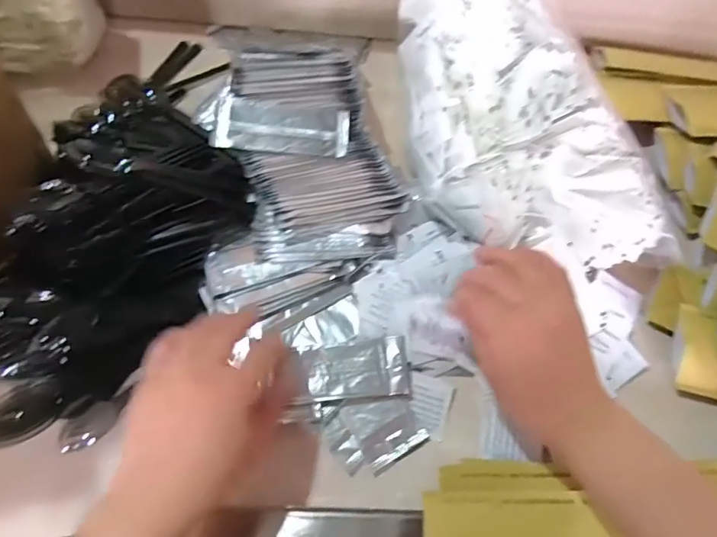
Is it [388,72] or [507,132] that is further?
[388,72]

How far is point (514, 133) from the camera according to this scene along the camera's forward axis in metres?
0.429

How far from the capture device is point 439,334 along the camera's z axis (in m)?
0.420

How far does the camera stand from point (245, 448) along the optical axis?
318mm

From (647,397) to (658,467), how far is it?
0.488 feet

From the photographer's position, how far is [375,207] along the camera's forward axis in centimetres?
44.7

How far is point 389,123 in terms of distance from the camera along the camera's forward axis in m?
0.555

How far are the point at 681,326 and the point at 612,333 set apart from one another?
6.2 cm

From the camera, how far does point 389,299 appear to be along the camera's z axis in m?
0.418

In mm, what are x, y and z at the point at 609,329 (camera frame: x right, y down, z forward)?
(222, 54, 432)

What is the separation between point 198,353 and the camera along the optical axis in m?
0.331

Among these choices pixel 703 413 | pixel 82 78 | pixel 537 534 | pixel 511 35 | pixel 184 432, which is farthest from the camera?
pixel 82 78

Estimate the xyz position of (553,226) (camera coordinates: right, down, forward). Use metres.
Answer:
(0.175, -0.038, 0.436)

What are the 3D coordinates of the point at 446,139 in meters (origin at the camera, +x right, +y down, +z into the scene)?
(0.080, -0.117, 0.442)

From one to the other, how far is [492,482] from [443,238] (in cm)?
20.3

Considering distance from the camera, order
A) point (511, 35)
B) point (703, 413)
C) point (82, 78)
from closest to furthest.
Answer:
point (703, 413), point (511, 35), point (82, 78)

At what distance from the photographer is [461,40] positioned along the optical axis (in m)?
0.456

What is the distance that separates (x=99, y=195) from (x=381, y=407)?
0.288 meters

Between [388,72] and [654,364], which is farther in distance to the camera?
[388,72]

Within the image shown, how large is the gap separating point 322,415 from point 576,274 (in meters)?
0.254

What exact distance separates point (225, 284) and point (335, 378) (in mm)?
122

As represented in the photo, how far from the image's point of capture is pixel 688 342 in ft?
1.397

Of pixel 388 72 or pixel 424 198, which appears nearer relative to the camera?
pixel 424 198
